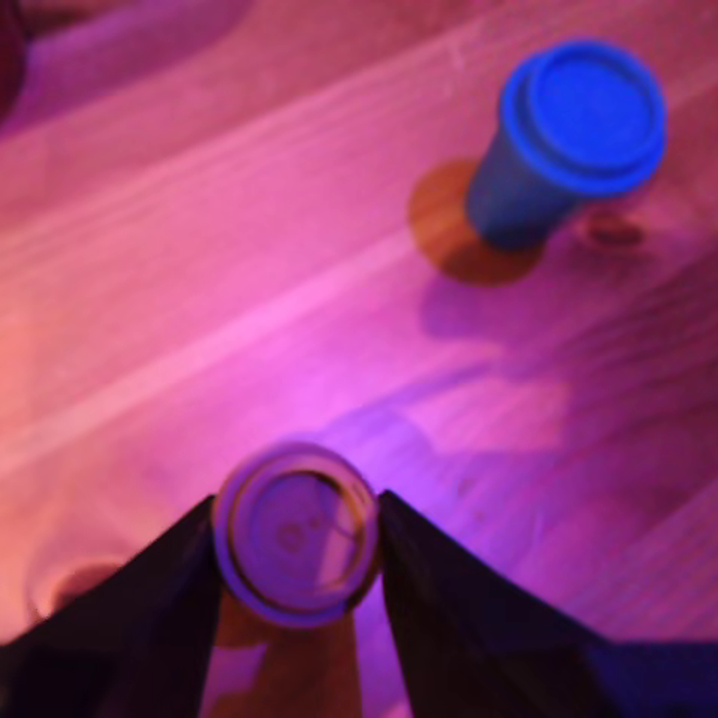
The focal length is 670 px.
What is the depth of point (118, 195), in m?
0.168
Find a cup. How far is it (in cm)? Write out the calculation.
Pixel: (581, 135)
Edge pixels: (516, 71), (592, 201)
Span in the image = √((592 - 516)² + (201 - 71)²) = 151 px
Actual span ≈ 3.3 cm
Distance from the camera = focal length × actual span / span in the image = 670 × 3.3 / 151 = 14.6 cm
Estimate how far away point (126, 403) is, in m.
0.152
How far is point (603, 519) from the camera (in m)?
0.157
